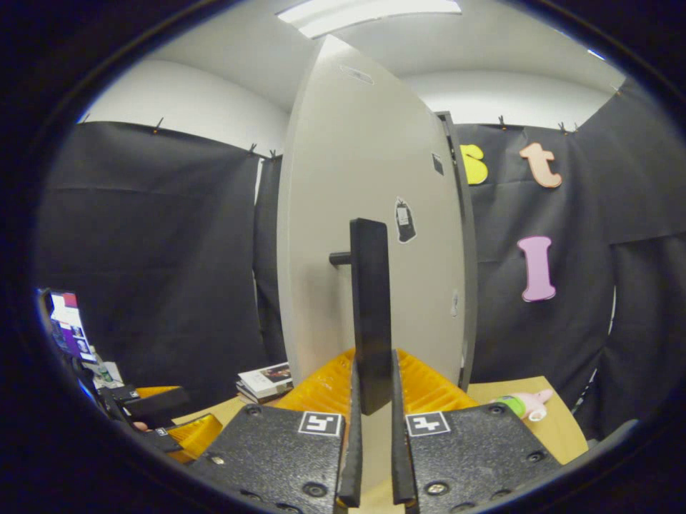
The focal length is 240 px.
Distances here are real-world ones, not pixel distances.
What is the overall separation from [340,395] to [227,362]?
1057 mm

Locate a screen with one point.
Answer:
[67,325]

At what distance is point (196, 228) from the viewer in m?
0.85

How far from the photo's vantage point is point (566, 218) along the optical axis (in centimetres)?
58.6

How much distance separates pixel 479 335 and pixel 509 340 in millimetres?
135

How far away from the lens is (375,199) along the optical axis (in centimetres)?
19.7

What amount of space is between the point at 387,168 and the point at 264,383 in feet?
2.48

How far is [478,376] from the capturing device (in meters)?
0.72

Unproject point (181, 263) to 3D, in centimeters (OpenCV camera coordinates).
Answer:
(-68.7, 2.6, 79.5)

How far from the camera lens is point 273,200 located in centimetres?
106.6

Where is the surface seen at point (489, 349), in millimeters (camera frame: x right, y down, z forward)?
(576, 425, 713)

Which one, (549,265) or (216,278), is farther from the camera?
(216,278)

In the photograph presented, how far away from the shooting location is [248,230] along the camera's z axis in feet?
3.48

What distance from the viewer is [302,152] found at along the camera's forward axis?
0.15 m

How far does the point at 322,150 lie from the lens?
161mm

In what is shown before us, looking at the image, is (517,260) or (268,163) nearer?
(517,260)

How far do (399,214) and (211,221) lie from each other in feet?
3.13
